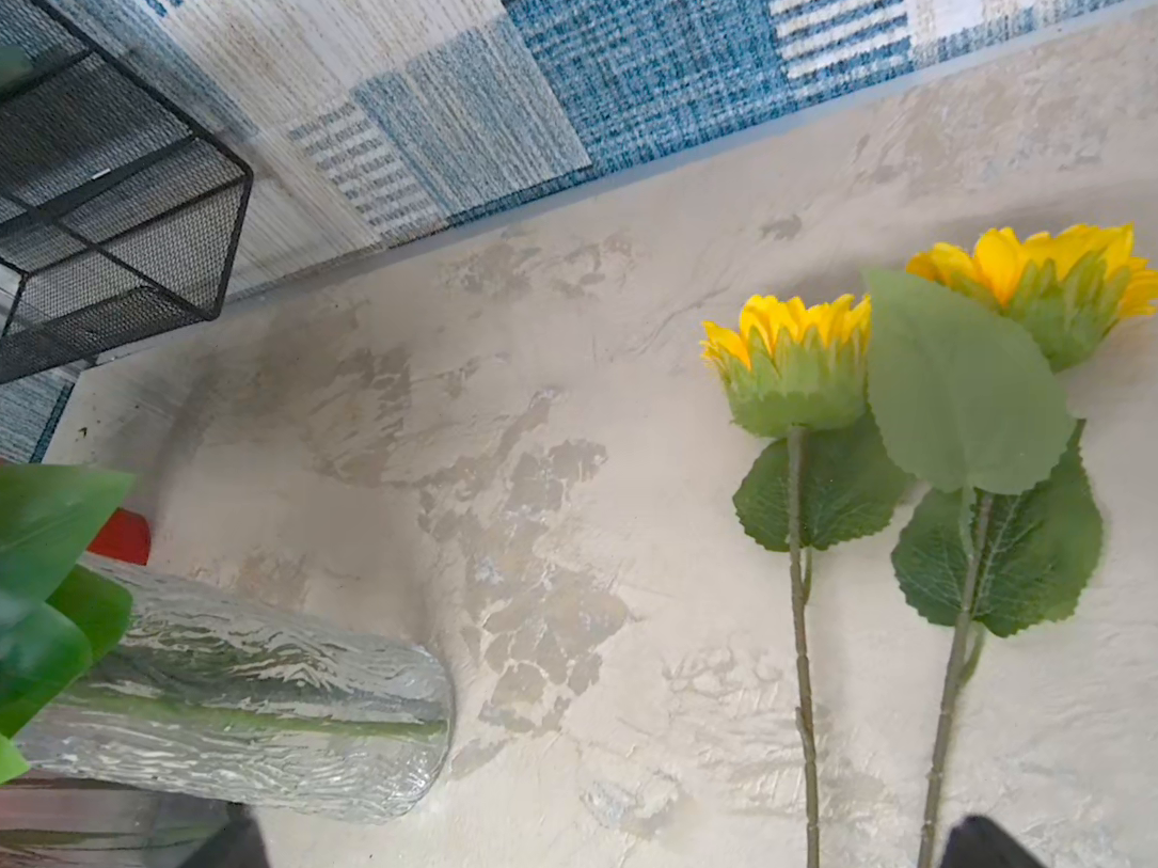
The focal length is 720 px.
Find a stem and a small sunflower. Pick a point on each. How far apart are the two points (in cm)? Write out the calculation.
Stem: pixel (963, 660), depth ≈ 27.0 cm
Small sunflower: pixel (792, 362), depth ≈ 29.4 cm
Offset in the image plane ≈ 12.2 cm
Depth offset = 29.4 − 27.0 = 2.4 cm
Straight-line distance = √(offset in the image plane² + depth offset²) = √(12.2² + 2.4²) = 12.4 cm
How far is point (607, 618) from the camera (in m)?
0.350
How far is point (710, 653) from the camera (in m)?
0.320
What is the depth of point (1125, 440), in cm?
27.9
